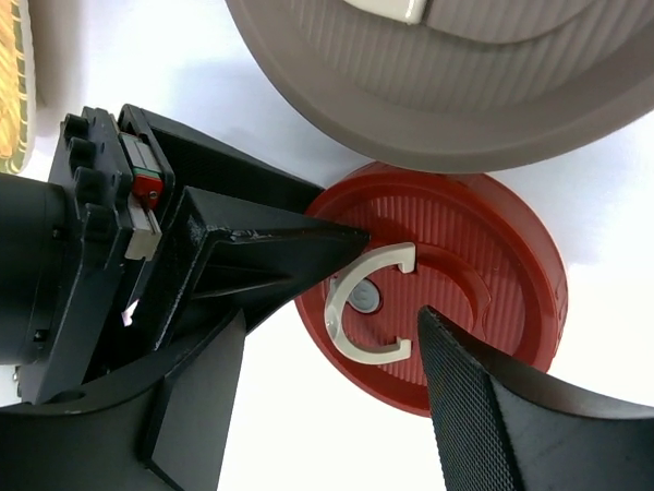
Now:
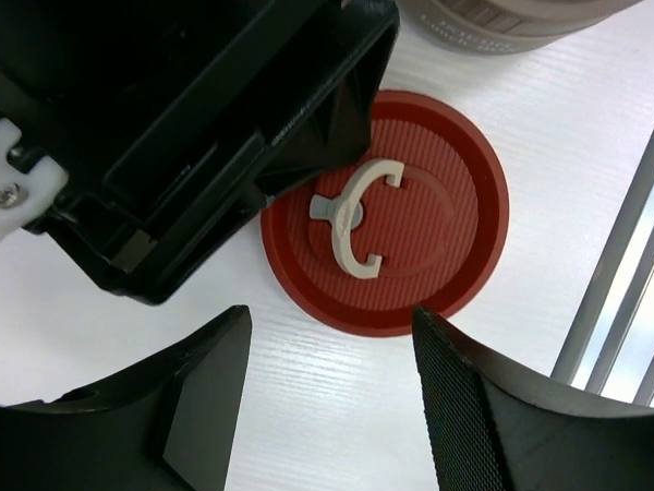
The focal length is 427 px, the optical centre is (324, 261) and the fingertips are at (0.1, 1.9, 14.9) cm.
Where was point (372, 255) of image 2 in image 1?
[399, 339]
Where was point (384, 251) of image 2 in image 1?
[410, 335]
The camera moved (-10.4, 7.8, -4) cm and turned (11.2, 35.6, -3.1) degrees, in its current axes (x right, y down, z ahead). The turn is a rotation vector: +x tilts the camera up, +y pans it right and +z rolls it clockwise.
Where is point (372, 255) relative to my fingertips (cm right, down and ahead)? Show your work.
Same point in image 1: (399, 339)
Lens distortion: small
With the camera's turn undone = (399, 339) rotated by (-11.2, -35.6, 3.1) degrees = (106, 442)
Shift in x = 106 − 372 = -266 px
Pixels from centre = 106 − 324 = -218 px
Depth = (focal length × move right − pixels from centre × move ahead) ÷ shift = (427 × (-10.4) − (-218) × (-4)) ÷ (-266) = (-4440.8 − 872) ÷ (-266) = -5312.8 ÷ (-266) = 20.0 cm
Right of the camera = (x − centre x) × depth ÷ focal length = (372 − 324) × 20.0 ÷ 427 = 2.2 cm
Down from the camera = (y − centre y) × depth ÷ focal length = (255 − 261) × 20.0 ÷ 427 = -0.3 cm
Offset = (right, down, depth) − fingertips = (2.2, -0.3, 20.0) − (0.1, 1.9, 14.9) = (2.1, -2.2, 5.1) cm
Would the fingertips close on that exact spot? no
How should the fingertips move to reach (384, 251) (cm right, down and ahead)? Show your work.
Same point in image 1: (410, 335)
Lens distortion: small
With the camera's turn undone = (410, 335) rotated by (-11.2, -35.6, 3.1) degrees = (120, 435)
Shift in x = 120 − 384 = -264 px
Pixels from centre = 120 − 324 = -204 px
Depth = (focal length × move right − pixels from centre × move ahead) ÷ shift = (427 × (-10.4) − (-204) × (-4)) ÷ (-264) = (-4440.8 − 816) ÷ (-264) = -5256.8 ÷ (-264) = 19.9 cm
Right of the camera = (x − centre x) × depth ÷ focal length = (384 − 324) × 19.9 ÷ 427 = 2.8 cm
Down from the camera = (y − centre y) × depth ÷ focal length = (251 − 261) × 19.9 ÷ 427 = -0.5 cm
Offset = (right, down, depth) − fingertips = (2.8, -0.5, 19.9) − (0.1, 1.9, 14.9) = (2.7, -2.4, 5.0) cm
Would the fingertips close on that exact spot? no
